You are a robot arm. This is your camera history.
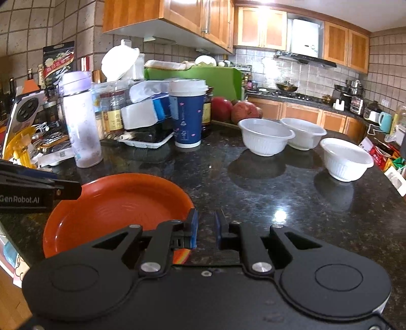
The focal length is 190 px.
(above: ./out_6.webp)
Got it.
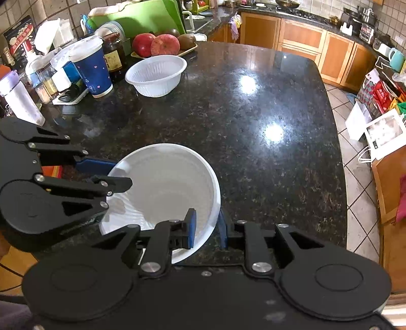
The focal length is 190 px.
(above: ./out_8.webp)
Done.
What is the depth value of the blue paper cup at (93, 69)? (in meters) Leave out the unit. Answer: 0.350
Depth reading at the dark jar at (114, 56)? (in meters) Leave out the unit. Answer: 0.396
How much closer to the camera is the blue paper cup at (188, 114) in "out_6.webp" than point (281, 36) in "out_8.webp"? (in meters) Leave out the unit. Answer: 1.524
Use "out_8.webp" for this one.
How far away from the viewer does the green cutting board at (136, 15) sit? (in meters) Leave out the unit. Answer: 0.509
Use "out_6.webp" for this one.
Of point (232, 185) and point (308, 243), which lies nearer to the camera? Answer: point (308, 243)
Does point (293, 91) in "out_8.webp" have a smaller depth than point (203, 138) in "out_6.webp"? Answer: yes
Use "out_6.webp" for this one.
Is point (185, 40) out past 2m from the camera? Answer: no
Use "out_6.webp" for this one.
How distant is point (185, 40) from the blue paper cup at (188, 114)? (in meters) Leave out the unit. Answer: 1.349
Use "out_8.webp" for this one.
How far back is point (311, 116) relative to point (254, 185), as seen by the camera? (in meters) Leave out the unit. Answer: 0.078
